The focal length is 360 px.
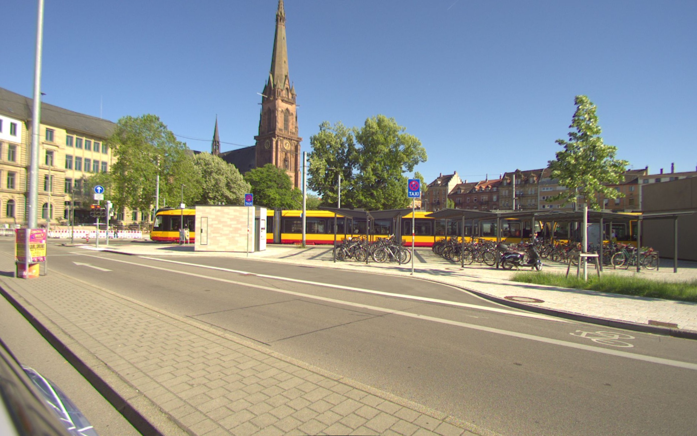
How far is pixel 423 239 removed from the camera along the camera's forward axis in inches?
1267

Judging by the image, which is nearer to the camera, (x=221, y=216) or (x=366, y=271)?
(x=366, y=271)

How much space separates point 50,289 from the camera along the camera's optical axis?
25.6 ft

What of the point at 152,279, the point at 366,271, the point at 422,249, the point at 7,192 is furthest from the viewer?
the point at 7,192

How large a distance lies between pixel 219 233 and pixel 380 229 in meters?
15.1

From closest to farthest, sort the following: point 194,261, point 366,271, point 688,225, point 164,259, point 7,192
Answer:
point 366,271 → point 194,261 → point 164,259 → point 688,225 → point 7,192

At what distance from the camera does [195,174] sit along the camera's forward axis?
6624 cm

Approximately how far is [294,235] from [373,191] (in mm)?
29358

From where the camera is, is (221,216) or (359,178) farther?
(359,178)

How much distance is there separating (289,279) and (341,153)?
59.9m

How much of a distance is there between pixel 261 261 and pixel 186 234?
13.8 meters

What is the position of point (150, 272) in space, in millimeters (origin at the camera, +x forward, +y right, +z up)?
(12515, -6669, -1867)

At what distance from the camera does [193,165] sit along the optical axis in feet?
237

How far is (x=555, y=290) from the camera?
950cm

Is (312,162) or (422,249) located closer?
(422,249)

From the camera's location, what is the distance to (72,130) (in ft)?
225

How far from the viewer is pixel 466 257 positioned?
17056 mm

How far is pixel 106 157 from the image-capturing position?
76267 mm

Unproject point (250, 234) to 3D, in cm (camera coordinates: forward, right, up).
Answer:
(2196, -563, -107)

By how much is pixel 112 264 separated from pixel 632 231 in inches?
1340

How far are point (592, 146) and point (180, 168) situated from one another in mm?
64150

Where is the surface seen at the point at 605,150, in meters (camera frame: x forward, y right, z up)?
(10.67, 7.74, 1.90)

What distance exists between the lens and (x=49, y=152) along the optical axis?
65300 millimetres
